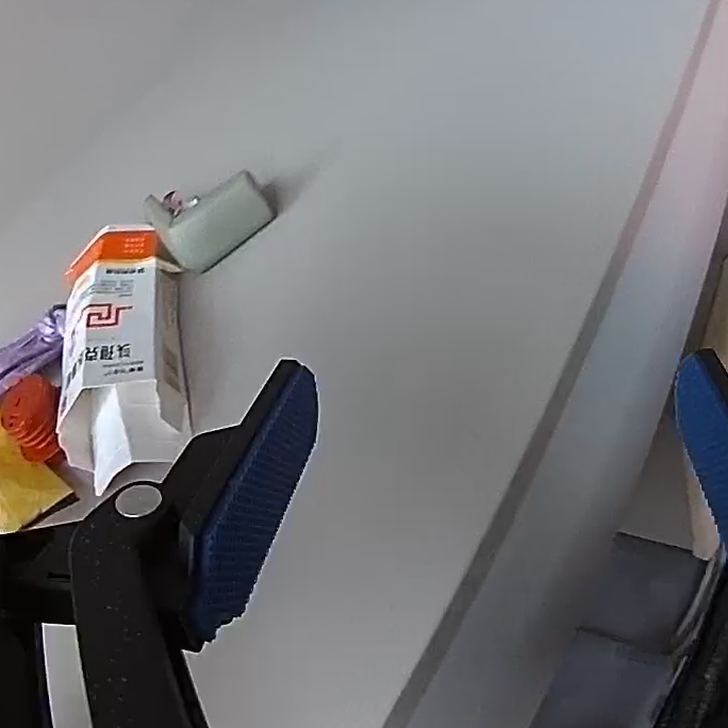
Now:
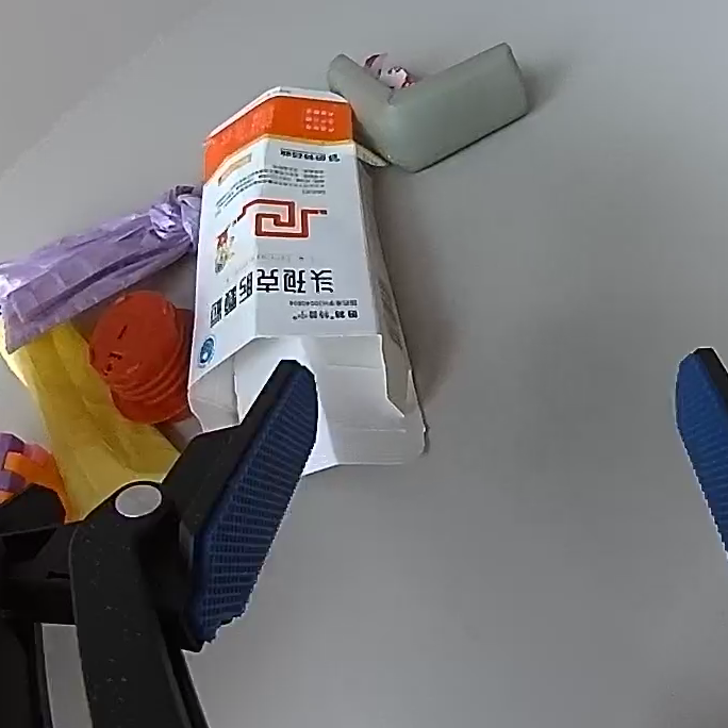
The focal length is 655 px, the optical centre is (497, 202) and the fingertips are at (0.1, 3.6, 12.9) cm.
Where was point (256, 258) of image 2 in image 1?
[85, 342]
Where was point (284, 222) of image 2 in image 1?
[104, 317]
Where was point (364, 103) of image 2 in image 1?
[162, 228]
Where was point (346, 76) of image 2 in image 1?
[152, 209]
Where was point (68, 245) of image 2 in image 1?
out of view
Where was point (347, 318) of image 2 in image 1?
[137, 372]
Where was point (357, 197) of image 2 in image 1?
[153, 294]
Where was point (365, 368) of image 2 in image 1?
[147, 405]
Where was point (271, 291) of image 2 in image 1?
[93, 360]
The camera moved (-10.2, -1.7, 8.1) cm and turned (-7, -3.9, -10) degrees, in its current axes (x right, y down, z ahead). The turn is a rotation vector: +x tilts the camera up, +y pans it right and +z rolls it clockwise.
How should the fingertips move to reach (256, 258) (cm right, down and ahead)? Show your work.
In image 1: (85, 342)
Lens distortion: too large to triangulate
Estimated depth ≈ 18.2 cm
Right of the camera ≈ -7.1 cm
Down from the camera ≈ 1.6 cm
From the fingertips = (right, down, depth) - fingertips = (-7.1, 1.6, 18.2) - (0.1, 3.6, 12.9) = (-7.2, -2.0, 5.3) cm
Is that point where the fingertips would close? no
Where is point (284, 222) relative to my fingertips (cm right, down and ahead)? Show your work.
In image 1: (104, 317)
Lens distortion: too large to triangulate
Estimated depth ≈ 19.6 cm
Right of the camera ≈ -6.6 cm
Down from the camera ≈ 0.6 cm
From the fingertips = (right, down, depth) - fingertips = (-6.6, 0.6, 19.6) - (0.1, 3.6, 12.9) = (-6.7, -3.0, 6.7) cm
Is that point where the fingertips would close? no
